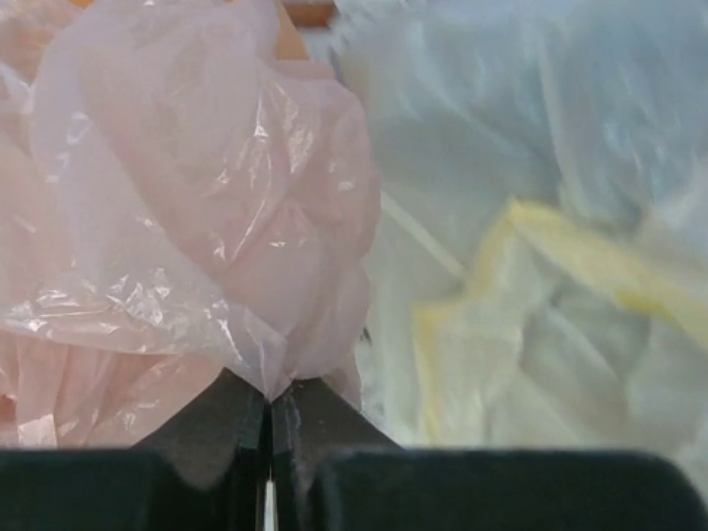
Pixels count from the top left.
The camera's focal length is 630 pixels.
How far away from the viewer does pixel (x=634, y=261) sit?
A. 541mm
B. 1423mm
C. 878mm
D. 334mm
D. 334mm
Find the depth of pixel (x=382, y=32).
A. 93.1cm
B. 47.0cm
B. 47.0cm
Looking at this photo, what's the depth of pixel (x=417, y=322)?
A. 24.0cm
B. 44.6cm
B. 44.6cm
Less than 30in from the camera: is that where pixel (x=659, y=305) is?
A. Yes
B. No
A. Yes
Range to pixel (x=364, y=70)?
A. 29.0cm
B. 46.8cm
B. 46.8cm
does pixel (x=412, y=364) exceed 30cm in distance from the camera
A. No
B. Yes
B. Yes
